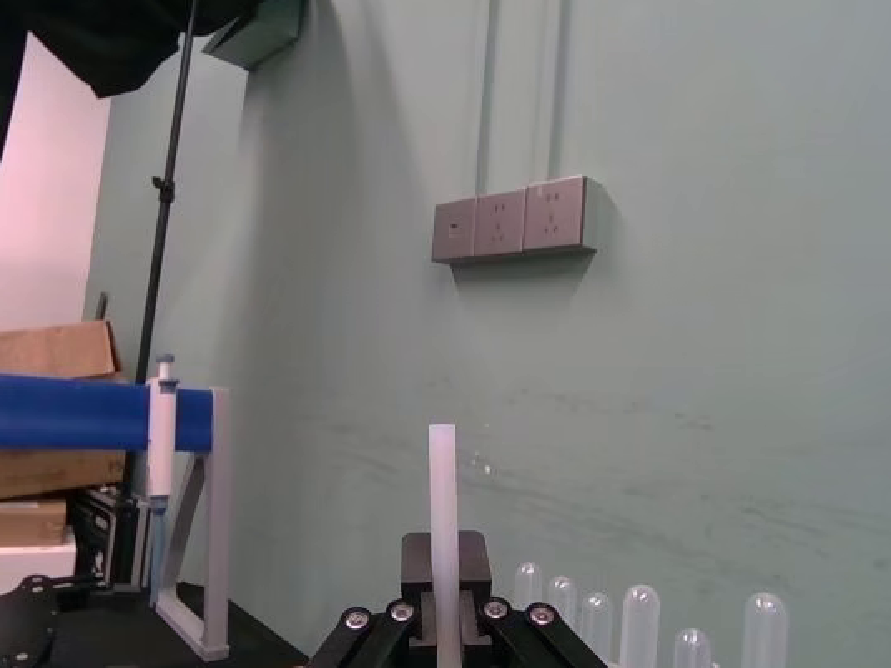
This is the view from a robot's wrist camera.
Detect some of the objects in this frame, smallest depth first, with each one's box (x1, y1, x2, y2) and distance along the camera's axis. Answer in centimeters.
- clear test tube: [578, 592, 613, 663], 29.5 cm
- clear test tube: [547, 575, 577, 628], 31.7 cm
- clear test tube: [514, 562, 544, 610], 33.5 cm
- pink wall socket: [524, 176, 588, 251], 81.2 cm
- pink wall socket: [474, 189, 525, 258], 88.0 cm
- pink wall socket: [432, 198, 477, 263], 94.7 cm

